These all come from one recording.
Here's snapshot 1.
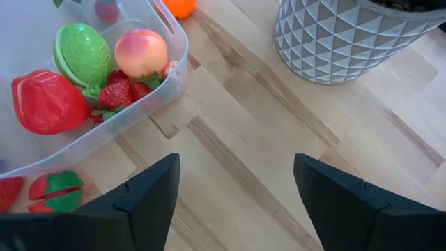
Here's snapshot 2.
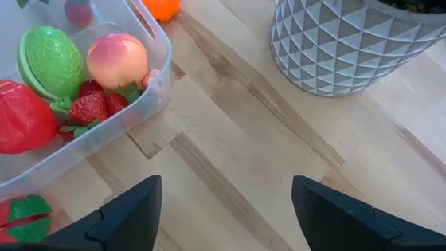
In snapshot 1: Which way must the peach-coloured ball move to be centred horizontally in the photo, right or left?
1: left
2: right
2

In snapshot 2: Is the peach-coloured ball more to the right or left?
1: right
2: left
2

